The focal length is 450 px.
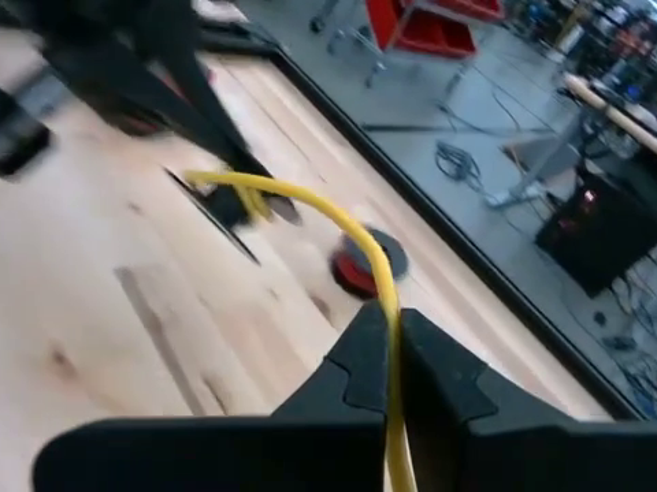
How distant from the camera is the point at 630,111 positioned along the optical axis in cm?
200.1

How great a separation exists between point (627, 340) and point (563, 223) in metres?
0.670

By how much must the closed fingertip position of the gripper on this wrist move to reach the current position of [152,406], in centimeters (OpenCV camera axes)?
(-12.0, 7.6, 15.8)

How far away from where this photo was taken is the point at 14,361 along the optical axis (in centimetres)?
25.4

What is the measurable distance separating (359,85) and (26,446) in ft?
9.794

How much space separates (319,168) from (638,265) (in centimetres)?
247.2

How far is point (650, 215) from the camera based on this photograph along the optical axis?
2.031 m

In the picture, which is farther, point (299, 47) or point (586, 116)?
point (299, 47)

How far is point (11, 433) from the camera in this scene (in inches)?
9.07

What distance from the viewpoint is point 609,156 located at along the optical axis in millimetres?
2260

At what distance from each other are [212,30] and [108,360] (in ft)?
1.724

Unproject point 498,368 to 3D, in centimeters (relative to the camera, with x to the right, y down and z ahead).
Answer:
(16.3, 11.7, 41.5)

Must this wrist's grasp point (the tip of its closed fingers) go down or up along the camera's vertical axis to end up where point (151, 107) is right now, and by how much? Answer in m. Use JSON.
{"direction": "up", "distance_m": 0.085}

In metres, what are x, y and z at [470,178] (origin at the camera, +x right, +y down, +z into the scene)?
(0.856, -0.407, 2.637)

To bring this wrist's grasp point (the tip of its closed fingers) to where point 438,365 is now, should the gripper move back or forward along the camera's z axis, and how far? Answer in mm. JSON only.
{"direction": "back", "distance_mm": 35}

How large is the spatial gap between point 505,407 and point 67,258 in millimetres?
324

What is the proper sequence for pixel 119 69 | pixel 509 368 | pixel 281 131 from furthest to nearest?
pixel 281 131 → pixel 509 368 → pixel 119 69

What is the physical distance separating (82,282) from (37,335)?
0.047 meters

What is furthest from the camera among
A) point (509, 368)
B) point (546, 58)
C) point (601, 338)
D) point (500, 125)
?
point (546, 58)

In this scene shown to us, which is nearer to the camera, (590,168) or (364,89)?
(590,168)

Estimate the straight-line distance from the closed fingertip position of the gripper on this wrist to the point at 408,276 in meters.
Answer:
0.354

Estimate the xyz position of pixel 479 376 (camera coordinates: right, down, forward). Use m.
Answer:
(0.024, 0.021, 0.069)

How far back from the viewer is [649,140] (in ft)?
6.115

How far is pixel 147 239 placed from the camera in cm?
35.2

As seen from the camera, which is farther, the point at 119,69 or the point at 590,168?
the point at 590,168

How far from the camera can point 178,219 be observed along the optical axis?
38.1 centimetres

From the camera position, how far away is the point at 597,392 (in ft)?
1.452
